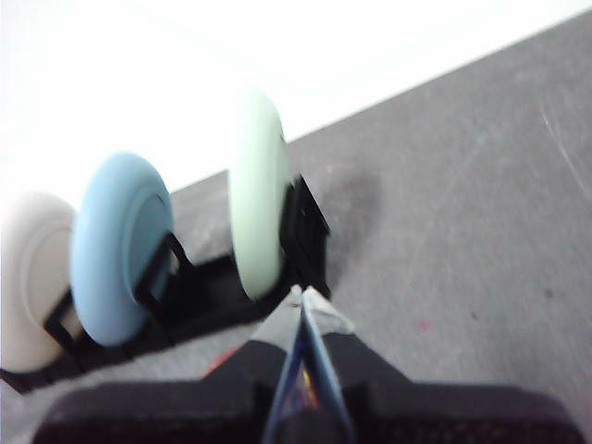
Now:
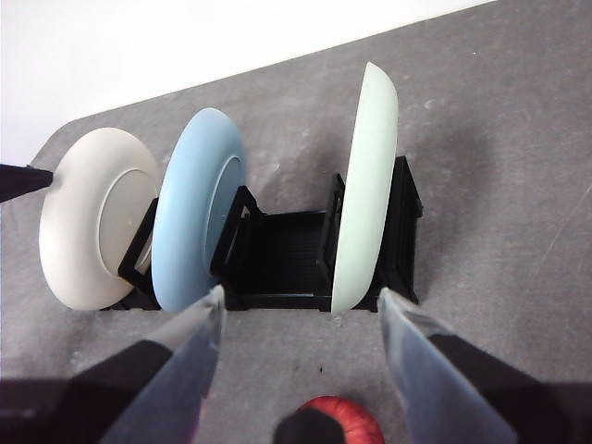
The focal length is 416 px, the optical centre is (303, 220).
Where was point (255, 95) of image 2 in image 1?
[191, 197]
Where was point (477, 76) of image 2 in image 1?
[364, 144]
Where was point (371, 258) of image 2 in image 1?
[263, 213]
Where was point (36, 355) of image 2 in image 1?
out of view
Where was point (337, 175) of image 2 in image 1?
hidden
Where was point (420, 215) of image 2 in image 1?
[328, 233]
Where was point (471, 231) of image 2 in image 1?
[368, 234]
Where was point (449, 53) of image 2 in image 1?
[343, 137]
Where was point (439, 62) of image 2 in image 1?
[336, 143]
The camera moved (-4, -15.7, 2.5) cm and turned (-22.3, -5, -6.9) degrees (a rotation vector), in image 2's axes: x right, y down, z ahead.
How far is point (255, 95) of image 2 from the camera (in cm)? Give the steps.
Match in image 1: (191, 197)
Lens distortion: small
Without the rotation = (191, 197) rotated by (22.3, 5, 6.9) degrees = (234, 11)
Shift in y = 11 - 95 = -84 px
Pixels from centre = 11 - 220 = -209 px
Depth = (focal length * move down - pixels from centre * move ahead) / shift = (416 * (-15.7) - (-209) * 2.5) / (-84) = (-6531.2 - (-522.5)) / (-84) = -6008.7 / (-84) = 71.5 cm
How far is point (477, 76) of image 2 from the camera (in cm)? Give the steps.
Match in image 1: (364, 144)
Lens distortion: small
Without the rotation = (364, 144) rotated by (22.3, 5, 6.9) degrees = (437, -37)
Shift in y = -37 - 76 = -113 px
Pixels from centre = -37 - 220 = -257 px
Depth = (focal length * move down - pixels from centre * move ahead) / shift = (416 * (-15.7) - (-257) * 2.5) / (-113) = (-6531.2 - (-642.5)) / (-113) = -5888.7 / (-113) = 52.1 cm
